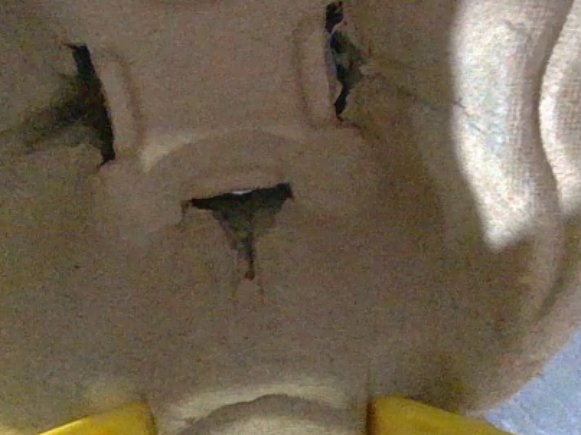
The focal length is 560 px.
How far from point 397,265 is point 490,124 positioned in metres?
0.029

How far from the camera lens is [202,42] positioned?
9.6 cm

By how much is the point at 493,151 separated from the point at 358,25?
0.118ft

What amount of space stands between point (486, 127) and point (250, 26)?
0.144 feet

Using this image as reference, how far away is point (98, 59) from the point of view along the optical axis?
9.1cm

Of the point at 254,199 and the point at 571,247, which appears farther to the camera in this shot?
the point at 254,199

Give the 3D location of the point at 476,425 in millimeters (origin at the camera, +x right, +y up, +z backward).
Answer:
(26, -29, -80)

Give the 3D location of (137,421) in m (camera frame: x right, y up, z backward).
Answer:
(-0.022, -0.030, -0.081)

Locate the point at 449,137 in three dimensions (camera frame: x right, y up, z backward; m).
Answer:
(0.023, 0.012, -0.083)

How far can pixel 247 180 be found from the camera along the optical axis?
0.109 meters

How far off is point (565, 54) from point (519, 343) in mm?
40

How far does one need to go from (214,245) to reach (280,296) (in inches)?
0.67

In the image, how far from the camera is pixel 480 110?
0.248 feet

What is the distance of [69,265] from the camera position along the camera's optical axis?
0.290ft

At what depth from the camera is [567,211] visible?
0.074 metres

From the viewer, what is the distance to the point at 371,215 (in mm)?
104

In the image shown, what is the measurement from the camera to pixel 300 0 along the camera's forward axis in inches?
3.73

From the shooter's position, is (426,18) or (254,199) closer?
(426,18)

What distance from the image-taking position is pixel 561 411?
0.566ft

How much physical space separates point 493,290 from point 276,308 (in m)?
0.032

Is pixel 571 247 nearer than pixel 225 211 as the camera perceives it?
Yes
